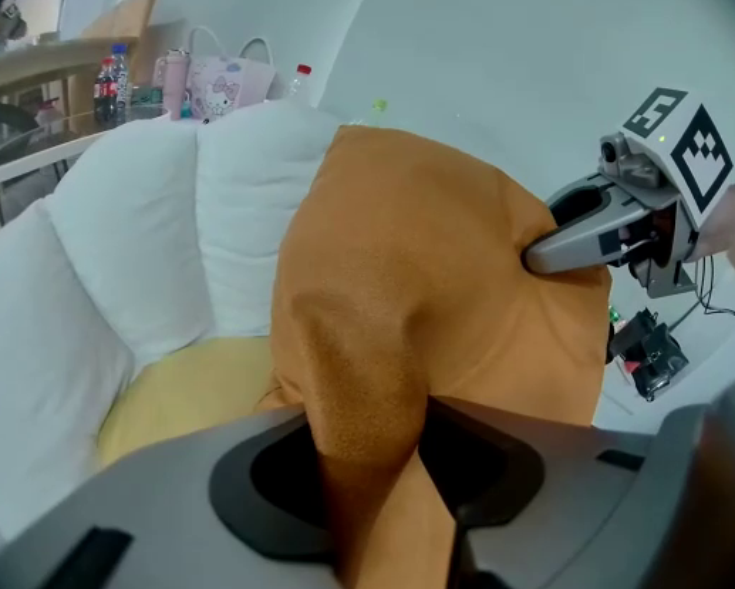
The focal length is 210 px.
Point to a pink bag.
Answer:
[229, 78]

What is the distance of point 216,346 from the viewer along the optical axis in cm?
29.1

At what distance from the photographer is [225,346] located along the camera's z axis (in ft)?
0.977

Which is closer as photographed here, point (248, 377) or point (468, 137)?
point (248, 377)

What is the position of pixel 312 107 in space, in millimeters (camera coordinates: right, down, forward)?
(-91, -306, 282)

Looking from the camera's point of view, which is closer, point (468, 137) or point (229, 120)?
point (229, 120)

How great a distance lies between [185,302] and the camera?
254 millimetres

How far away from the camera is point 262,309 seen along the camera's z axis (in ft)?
1.050

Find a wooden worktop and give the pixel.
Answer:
[27,67]

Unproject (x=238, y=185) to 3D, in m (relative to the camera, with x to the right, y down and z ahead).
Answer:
(-0.174, -0.148, 0.248)

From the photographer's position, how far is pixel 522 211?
0.159 m

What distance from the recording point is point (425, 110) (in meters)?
0.469

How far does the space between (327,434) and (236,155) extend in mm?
339

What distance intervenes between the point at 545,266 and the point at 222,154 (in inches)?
15.42

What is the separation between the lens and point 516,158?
44.7cm

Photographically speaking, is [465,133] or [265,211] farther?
[465,133]

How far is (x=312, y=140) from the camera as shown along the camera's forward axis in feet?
0.881

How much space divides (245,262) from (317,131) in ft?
0.719

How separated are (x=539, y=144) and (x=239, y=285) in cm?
74.3
